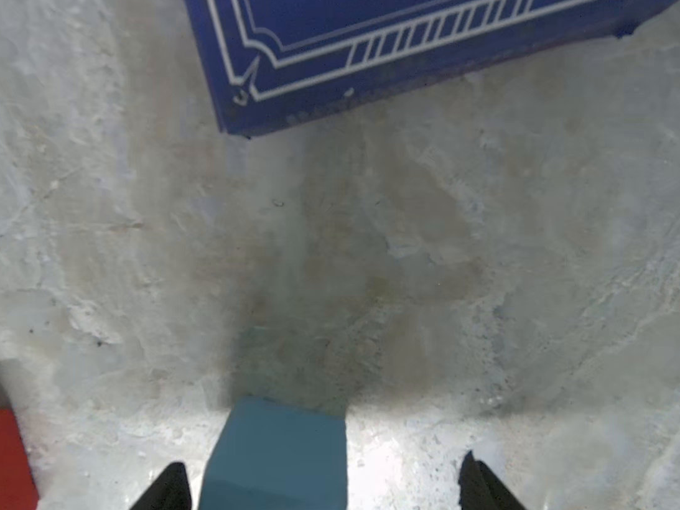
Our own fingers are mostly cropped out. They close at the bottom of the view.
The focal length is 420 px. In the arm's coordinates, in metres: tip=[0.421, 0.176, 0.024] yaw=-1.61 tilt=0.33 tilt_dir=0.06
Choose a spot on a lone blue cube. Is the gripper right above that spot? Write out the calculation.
Lone blue cube: pixel (270, 499)
Going straight down, the gripper lands at: (318, 486)
Gap right in the picture ≈ -0.008 m
Gap up in the picture ≈ 0.008 m (as if seen from straight overhead; perspective puts the point's pixel below the landing spot)
Picture right, in the arm's axes = (cos(yaw), sin(yaw)) = (cos(-1.61), sin(-1.61)) = (-0.039, -0.999)
Picture up, in the arm's axes = (-sin(yaw), cos(yaw)) = (0.999, -0.039)
Move = gap right * picture right + gap up * picture up = -0.008 * (-0.039, -0.999) + 0.008 * (0.999, -0.039) = (0.008, 0.008) m
Goal = tip + move = (0.421, 0.176) + (0.008, 0.008) = (0.429, 0.184) m
Length of the move = sqrt(0.008^2 + 0.008^2) = 0.011 m
Lined up (within 0.02 m)? 0.011 < 0.02, so yes
